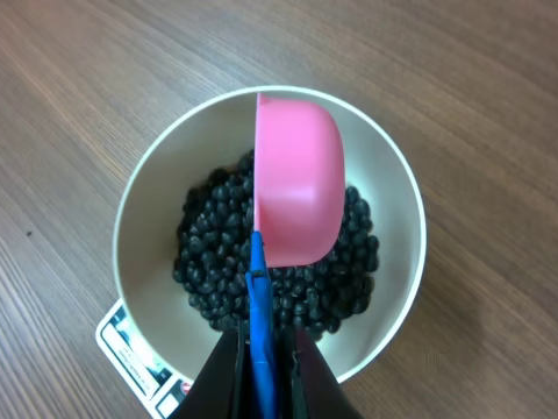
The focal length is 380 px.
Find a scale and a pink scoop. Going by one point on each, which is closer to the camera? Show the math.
Scale: pixel (158, 385), depth ≈ 27.3 cm
Pink scoop: pixel (300, 167), depth ≈ 13.3 cm
Compare the depths: 13.3 < 27.3
Closer to the camera: pink scoop
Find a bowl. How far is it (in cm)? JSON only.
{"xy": [205, 141], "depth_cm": 24.3}
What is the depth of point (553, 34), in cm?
29.1
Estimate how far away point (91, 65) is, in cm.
39.3
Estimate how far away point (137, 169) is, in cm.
22.2
